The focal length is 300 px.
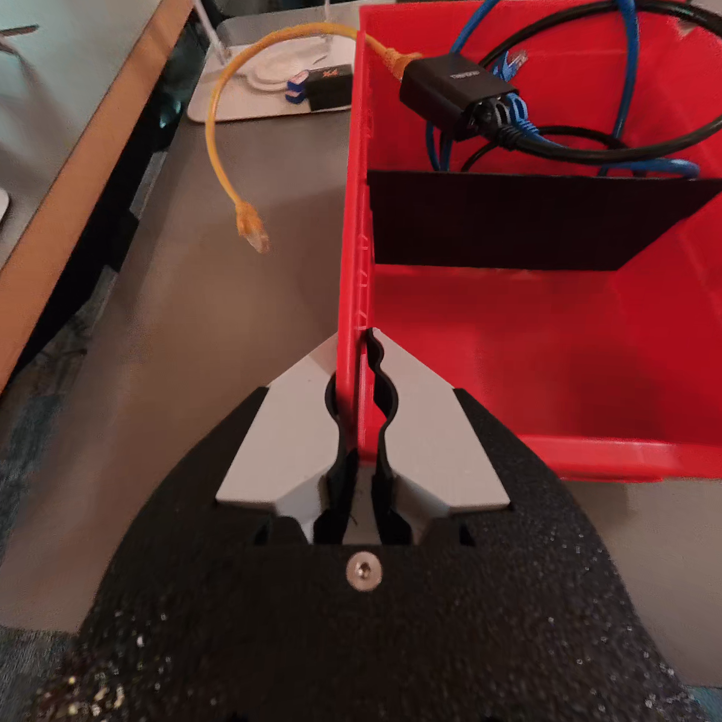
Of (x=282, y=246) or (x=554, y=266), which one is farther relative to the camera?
(x=282, y=246)

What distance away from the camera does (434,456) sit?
0.242 feet

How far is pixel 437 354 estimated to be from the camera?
8.52 inches

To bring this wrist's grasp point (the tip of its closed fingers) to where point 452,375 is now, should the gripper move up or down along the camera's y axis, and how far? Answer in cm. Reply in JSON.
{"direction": "down", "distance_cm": 2.5}

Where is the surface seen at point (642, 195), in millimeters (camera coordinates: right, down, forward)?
(158, -93, 170)

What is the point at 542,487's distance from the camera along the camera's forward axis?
0.067 meters

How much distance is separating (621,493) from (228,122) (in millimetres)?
520

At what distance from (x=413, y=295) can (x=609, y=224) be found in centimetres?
12.9

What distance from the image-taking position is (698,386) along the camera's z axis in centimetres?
17.2

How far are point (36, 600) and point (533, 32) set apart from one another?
474 millimetres

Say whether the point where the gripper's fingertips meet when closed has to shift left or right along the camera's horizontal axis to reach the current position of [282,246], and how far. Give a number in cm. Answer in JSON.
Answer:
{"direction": "left", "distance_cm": 7.3}

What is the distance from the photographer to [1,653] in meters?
0.800

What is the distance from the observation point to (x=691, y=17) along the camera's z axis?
16.4 centimetres

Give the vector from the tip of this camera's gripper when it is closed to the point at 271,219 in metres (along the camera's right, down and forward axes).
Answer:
(-0.088, -0.123, 0.144)

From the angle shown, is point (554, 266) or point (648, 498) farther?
point (554, 266)

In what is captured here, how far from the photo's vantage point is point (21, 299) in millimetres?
215

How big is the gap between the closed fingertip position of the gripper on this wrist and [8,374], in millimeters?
248

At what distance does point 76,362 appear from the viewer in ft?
3.461

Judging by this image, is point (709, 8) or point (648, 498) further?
point (709, 8)

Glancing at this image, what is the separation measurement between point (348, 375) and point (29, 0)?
0.714 metres

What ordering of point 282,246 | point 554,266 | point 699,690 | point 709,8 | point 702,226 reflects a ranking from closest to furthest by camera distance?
point 699,690 < point 702,226 < point 554,266 < point 282,246 < point 709,8

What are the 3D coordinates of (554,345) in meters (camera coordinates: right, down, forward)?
(0.138, -0.011, 0.215)

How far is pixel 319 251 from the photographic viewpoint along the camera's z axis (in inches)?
10.83

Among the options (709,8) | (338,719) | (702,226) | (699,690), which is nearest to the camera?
(338,719)

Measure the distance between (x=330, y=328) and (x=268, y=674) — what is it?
0.214 metres

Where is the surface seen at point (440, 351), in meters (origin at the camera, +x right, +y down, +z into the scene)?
(0.057, -0.007, 0.217)

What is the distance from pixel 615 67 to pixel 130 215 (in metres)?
0.443
